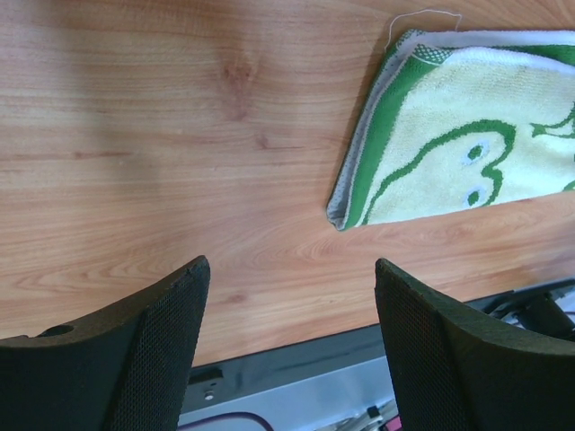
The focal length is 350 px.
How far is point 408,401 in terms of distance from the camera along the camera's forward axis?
0.105m

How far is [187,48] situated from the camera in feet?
0.404

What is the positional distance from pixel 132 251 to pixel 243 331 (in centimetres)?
15.4

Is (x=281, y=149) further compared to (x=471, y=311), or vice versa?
(x=281, y=149)

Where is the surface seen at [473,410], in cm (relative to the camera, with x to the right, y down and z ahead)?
(3.6, 3.8, 6.9)

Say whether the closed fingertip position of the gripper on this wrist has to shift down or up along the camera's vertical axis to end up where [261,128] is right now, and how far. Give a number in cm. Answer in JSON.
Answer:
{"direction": "up", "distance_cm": 6.1}

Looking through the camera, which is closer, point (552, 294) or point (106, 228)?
point (106, 228)

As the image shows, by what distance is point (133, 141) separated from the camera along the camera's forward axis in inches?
5.61

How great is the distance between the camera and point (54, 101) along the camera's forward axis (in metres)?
0.121

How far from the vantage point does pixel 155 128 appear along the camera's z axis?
142 millimetres

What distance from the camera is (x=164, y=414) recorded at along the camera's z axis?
0.099 meters

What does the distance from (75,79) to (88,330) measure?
0.090m

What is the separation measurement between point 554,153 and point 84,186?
282mm

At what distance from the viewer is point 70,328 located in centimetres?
7.5

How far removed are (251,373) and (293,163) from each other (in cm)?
29.0

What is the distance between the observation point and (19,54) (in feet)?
0.354

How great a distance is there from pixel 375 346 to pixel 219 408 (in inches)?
8.56

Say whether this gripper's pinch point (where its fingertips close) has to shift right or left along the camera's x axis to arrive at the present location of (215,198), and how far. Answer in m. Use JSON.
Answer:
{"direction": "left", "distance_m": 0.039}

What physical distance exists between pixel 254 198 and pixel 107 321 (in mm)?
118

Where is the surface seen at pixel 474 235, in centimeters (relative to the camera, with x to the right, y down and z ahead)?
(16.9, 1.6, 32.6)

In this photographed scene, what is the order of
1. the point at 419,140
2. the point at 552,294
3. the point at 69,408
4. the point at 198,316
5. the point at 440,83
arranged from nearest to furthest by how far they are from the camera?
the point at 69,408 < the point at 198,316 < the point at 440,83 < the point at 419,140 < the point at 552,294

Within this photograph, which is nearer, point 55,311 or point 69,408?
point 69,408

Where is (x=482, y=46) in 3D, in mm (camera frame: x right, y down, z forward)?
(85, -77, 156)

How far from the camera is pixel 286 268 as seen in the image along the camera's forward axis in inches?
10.04

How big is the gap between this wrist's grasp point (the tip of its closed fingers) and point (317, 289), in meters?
0.156

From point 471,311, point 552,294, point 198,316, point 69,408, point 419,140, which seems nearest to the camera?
point 69,408

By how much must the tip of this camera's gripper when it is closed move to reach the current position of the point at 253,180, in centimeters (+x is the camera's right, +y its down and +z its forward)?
(-1.9, -4.0, 3.2)
